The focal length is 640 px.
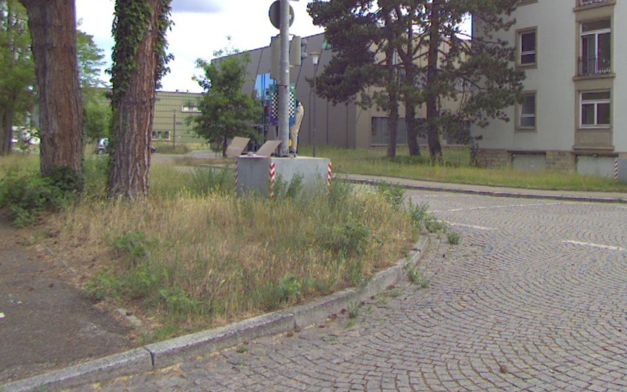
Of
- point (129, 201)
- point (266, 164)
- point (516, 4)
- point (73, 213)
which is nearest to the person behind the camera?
point (73, 213)

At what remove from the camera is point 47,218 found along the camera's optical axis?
9077 mm

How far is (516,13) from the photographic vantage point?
35.7 meters

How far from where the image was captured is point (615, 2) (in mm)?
30777

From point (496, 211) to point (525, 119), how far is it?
86.0 ft

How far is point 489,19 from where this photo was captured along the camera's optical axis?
3730cm

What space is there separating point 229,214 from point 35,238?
275cm

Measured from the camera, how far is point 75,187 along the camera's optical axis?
1093 centimetres

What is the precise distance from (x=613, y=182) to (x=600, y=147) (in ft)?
42.5

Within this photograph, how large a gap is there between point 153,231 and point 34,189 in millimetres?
3541

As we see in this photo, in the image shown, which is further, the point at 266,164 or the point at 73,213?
the point at 266,164

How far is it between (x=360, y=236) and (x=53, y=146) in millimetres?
5985

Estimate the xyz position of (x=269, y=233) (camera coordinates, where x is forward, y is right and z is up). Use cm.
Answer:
(814, -55, -45)

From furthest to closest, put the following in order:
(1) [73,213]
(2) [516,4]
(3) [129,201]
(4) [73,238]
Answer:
(2) [516,4], (3) [129,201], (1) [73,213], (4) [73,238]

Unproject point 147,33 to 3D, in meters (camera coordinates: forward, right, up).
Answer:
(10.26, -2.73, 2.57)

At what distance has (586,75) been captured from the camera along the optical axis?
32.4 metres

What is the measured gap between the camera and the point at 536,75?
3495 centimetres

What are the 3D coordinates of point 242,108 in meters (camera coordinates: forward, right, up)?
(39.08, -4.41, 5.23)

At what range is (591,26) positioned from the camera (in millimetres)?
32080

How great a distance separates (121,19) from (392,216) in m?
5.33

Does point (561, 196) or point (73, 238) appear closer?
point (73, 238)

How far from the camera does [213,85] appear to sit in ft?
136

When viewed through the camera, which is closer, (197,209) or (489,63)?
(197,209)
